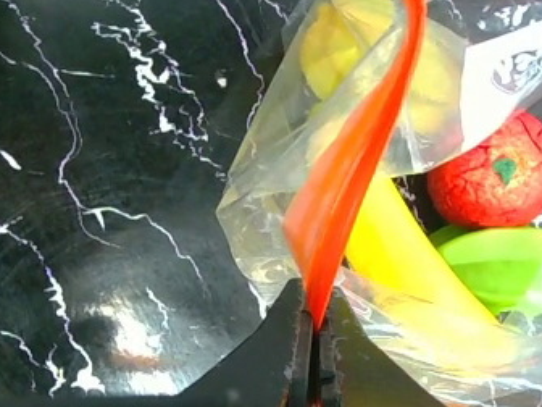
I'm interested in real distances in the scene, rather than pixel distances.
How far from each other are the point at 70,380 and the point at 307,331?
17.8cm

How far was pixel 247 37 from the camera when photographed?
0.32 meters

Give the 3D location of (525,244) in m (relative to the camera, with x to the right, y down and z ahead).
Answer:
(0.126, 0.020, 0.300)

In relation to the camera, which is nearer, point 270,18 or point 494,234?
point 494,234

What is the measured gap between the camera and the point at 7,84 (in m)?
0.27

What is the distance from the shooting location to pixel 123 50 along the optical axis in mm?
294

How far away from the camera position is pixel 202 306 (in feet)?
0.94

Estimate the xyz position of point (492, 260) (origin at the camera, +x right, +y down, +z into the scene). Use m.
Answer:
(0.109, 0.028, 0.300)

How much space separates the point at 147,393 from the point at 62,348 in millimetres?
40

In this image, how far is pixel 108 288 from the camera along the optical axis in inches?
10.73

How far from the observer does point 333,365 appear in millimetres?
96

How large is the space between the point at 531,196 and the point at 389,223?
3.33 inches

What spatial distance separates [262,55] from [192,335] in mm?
142

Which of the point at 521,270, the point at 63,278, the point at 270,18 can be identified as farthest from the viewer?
the point at 270,18

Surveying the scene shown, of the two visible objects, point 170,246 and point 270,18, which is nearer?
point 170,246

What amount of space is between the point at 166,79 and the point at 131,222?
0.227 ft

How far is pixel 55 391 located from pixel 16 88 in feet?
0.41

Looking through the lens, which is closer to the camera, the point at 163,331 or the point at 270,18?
the point at 163,331

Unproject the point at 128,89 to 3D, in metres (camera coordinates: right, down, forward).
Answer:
(-0.064, -0.051, 0.292)

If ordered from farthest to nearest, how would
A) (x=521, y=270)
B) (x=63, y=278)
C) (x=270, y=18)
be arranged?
(x=270, y=18) > (x=521, y=270) > (x=63, y=278)

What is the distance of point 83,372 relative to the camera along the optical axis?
0.861 ft

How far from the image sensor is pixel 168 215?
0.29 metres

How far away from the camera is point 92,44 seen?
289 mm
